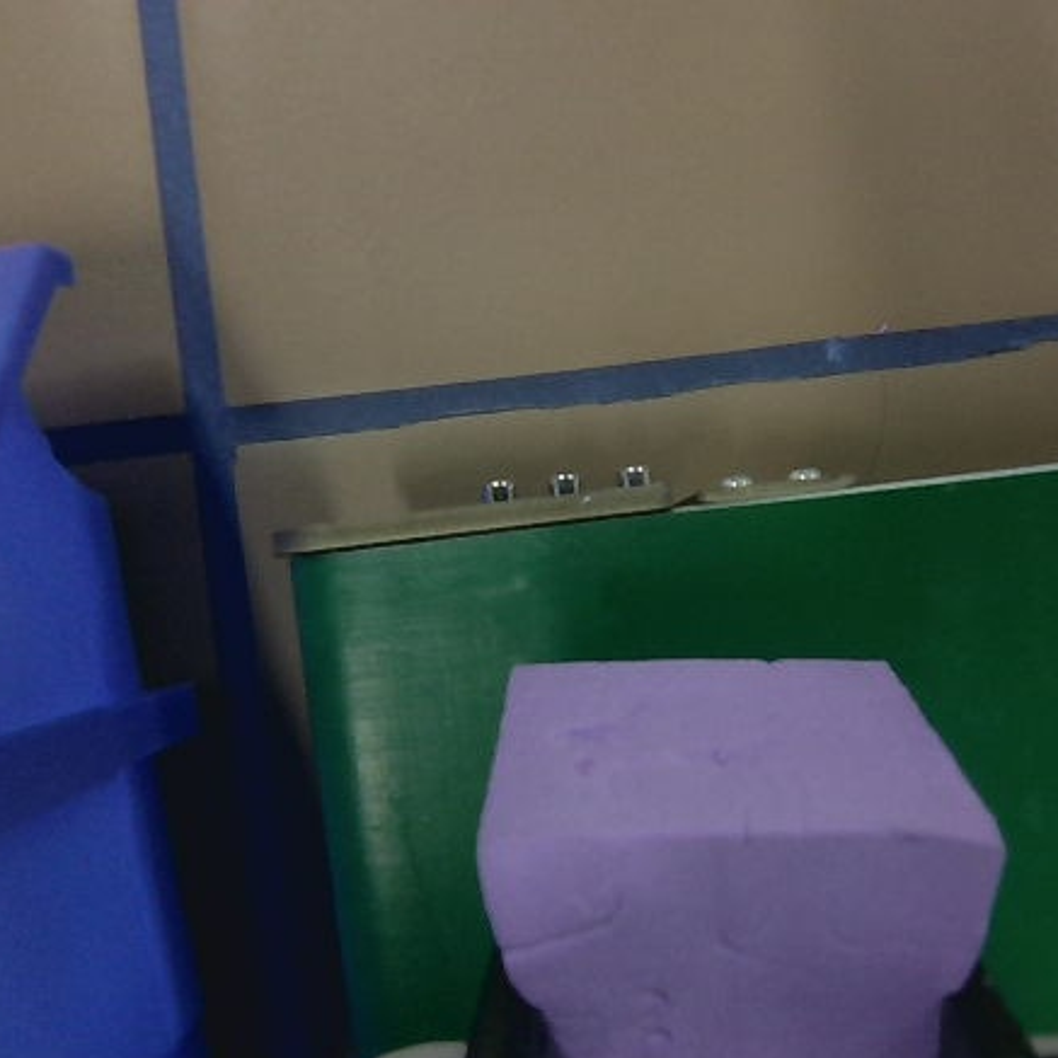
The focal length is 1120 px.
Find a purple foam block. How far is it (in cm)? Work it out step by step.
Pixel: (742, 858)
Opposite edges: (490, 911), (989, 911)
Span in pixels = 989 - 490 = 499 px
Physical span ≈ 5.6 cm
Distance = focal length × physical span / span in pixels = 1120 × 5.6 / 499 = 12.6 cm
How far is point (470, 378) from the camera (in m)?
0.28
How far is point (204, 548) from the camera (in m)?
0.28
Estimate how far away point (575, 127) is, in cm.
28.1
